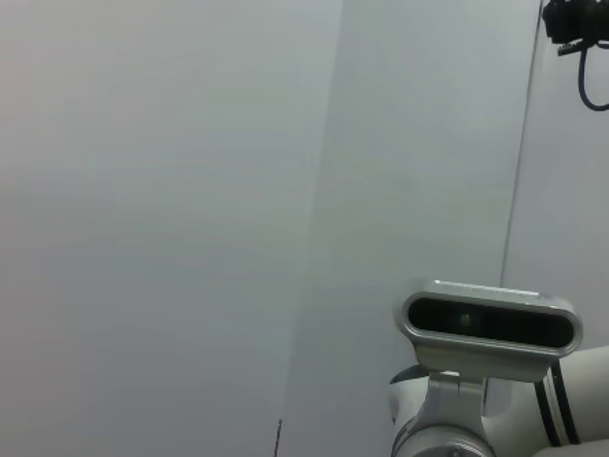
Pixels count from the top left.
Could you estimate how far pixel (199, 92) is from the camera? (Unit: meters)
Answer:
0.918 m from the camera.
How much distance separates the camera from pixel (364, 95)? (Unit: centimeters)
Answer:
It's roughly 94.8 cm from the lens.
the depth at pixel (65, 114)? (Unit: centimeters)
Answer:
Pixel (65, 114) sits about 89.2 cm away.
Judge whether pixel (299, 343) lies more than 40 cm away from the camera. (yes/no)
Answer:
yes
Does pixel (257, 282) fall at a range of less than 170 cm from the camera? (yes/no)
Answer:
yes
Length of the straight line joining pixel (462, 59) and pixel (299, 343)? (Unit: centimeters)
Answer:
~37.7 cm
